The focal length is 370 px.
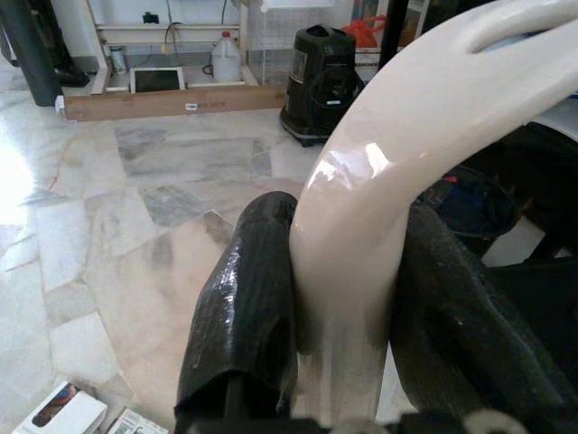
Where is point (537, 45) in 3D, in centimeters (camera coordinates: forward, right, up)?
(8.1, 5.5, 3.7)

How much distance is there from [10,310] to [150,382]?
1.324ft

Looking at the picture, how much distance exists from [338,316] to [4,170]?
1.56 meters

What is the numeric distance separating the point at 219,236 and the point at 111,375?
17.72 inches

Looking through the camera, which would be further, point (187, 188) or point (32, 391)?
point (187, 188)

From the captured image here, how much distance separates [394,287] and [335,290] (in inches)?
0.44

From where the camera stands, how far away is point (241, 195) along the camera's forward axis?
1226 mm

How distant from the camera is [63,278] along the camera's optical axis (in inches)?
36.85

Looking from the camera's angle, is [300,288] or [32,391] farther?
[32,391]

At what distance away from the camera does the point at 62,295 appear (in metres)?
0.90

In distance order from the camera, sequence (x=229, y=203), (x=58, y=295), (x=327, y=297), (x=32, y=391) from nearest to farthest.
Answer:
(x=327, y=297) → (x=32, y=391) → (x=58, y=295) → (x=229, y=203)

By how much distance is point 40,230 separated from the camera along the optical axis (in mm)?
1054

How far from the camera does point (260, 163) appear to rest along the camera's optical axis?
4.524 feet

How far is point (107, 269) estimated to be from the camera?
3.159ft

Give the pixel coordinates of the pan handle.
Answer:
(361, 227)

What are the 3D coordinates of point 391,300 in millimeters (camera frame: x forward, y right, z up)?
(68, 19, -17)

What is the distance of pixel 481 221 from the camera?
33.64 inches

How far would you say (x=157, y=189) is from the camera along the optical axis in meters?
1.23
